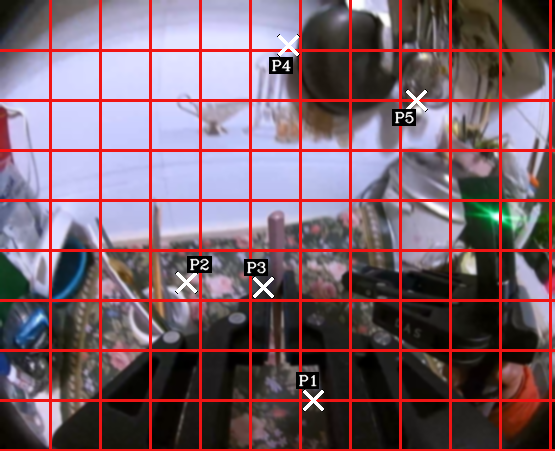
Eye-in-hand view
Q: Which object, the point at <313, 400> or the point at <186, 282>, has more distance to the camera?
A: The point at <186, 282>
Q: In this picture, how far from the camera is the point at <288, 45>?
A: 10.8 in
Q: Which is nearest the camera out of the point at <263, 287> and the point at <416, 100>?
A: The point at <263, 287>
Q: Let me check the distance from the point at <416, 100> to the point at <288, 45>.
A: 12.0 in
